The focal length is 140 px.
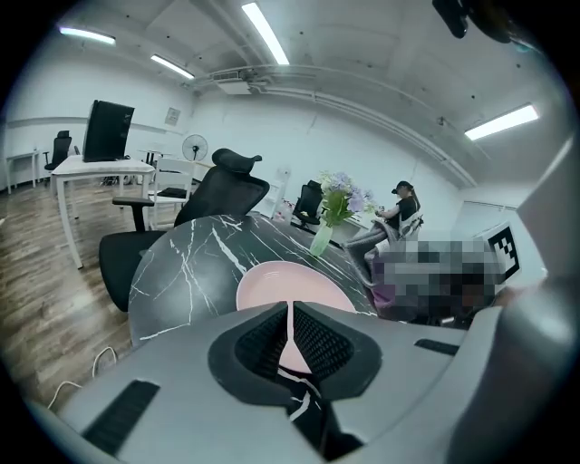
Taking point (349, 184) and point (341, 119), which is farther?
point (341, 119)

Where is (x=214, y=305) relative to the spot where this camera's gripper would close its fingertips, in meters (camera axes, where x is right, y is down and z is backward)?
(-0.134, 0.068, -0.087)

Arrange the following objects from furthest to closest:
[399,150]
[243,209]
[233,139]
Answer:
[233,139] > [399,150] > [243,209]

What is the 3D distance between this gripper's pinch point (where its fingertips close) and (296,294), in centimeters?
20.6

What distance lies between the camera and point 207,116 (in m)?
3.009

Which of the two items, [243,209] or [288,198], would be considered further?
[288,198]

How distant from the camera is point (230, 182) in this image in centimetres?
79.0

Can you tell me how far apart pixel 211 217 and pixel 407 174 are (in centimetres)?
344.1

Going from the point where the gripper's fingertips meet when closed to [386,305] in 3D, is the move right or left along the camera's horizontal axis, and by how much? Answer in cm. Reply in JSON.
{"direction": "right", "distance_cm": 9.6}

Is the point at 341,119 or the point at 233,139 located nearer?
the point at 341,119

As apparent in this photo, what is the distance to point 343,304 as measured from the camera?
28.1 cm

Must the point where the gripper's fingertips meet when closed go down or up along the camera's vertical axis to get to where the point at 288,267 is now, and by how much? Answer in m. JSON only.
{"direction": "down", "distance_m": 0.034}

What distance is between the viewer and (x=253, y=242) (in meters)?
0.444

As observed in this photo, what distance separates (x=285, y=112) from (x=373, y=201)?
137.82 inches

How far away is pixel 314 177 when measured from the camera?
2.739 m

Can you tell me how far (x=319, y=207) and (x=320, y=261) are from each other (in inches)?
89.24

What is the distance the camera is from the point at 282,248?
481mm

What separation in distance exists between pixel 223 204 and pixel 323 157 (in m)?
2.600

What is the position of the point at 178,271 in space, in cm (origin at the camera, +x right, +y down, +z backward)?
(-21.8, 7.5, -22.2)

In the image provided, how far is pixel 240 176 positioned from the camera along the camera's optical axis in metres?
0.802

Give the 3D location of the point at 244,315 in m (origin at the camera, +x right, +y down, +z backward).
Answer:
(-0.029, 0.053, -0.077)

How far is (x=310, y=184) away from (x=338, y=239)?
1.302m

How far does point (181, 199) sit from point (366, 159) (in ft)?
10.476

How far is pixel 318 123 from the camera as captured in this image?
2478 millimetres

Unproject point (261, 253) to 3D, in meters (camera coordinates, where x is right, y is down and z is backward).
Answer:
(-0.084, 0.060, -0.404)

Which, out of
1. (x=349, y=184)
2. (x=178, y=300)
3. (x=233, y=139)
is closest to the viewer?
(x=178, y=300)

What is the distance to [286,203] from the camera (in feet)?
9.215
